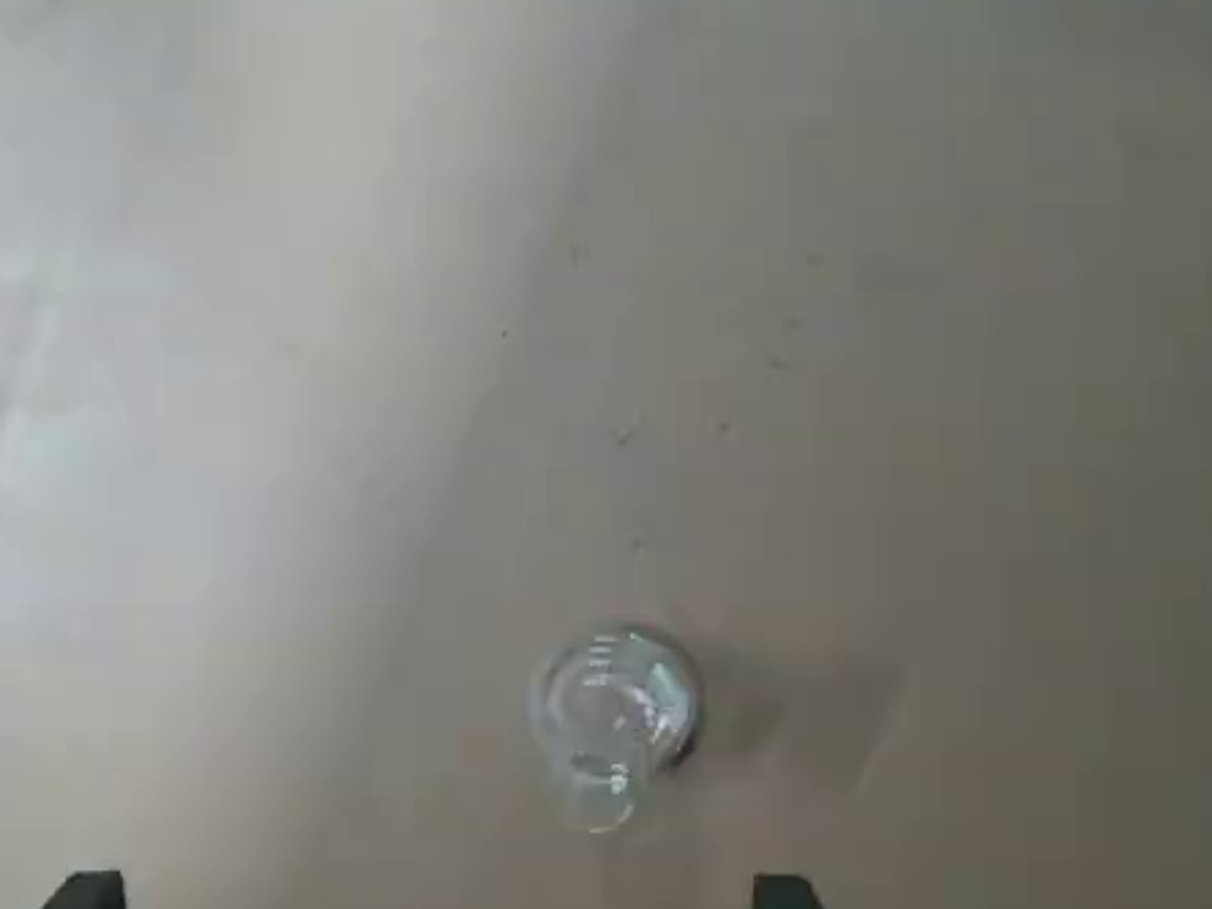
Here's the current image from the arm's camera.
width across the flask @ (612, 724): 10.2 cm
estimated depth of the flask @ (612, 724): 57.7 cm
